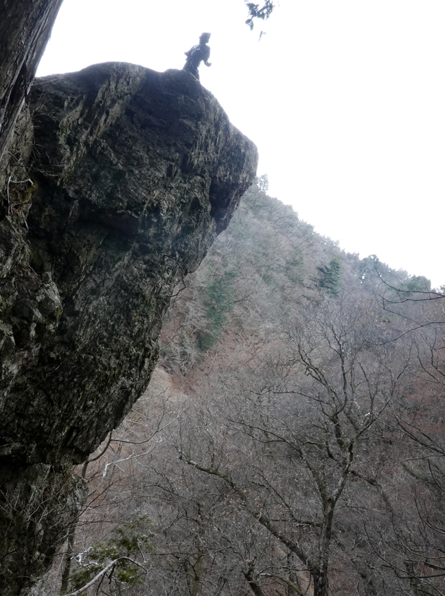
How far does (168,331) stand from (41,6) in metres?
24.0

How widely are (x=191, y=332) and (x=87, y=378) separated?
20.9 metres

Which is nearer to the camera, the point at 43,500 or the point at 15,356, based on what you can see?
the point at 15,356

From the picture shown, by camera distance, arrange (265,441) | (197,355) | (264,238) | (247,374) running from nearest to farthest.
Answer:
1. (265,441)
2. (247,374)
3. (197,355)
4. (264,238)

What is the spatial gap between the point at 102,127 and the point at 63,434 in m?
3.72

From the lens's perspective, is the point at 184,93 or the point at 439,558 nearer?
the point at 439,558

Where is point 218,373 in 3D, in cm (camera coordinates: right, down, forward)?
(-19, 361, 2218)

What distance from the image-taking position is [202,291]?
28.1 metres

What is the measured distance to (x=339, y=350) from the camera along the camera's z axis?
9801 millimetres

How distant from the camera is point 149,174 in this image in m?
6.01

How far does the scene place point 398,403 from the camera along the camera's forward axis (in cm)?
1733

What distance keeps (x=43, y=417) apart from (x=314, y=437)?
1066 centimetres

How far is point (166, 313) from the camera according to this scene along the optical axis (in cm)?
688

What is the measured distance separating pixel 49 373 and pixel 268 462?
32.3 ft

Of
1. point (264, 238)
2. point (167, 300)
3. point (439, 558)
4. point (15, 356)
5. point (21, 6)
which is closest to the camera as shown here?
point (21, 6)

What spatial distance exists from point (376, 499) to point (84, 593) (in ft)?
27.5

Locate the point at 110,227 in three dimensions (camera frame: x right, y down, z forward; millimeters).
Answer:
(-1369, -836, 5927)

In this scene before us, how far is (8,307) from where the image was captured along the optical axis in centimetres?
451

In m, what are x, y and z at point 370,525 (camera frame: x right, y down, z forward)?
(3.40, 5.23, 10.38)

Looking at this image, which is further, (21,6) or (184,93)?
(184,93)

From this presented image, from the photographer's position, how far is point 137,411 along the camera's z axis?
701 inches

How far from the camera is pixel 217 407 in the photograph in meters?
15.2

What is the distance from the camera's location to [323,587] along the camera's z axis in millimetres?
7784
